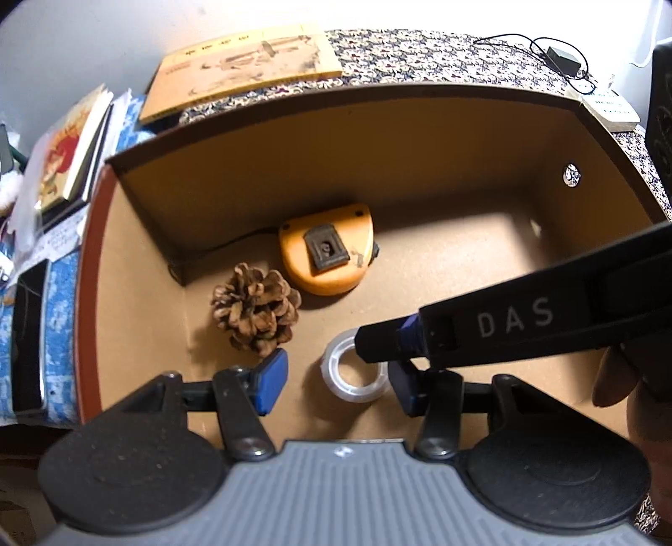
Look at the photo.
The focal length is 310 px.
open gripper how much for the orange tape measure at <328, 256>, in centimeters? Maybe 5.9 centimeters.
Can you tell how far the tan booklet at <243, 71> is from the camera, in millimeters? Maybe 301 millimeters.
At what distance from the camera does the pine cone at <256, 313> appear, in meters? About 0.165 meters from the camera.
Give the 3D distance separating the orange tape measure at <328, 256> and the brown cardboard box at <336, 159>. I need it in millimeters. roughly 58 millimeters
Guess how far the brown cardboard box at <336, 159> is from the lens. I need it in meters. Depth: 0.174 meters.
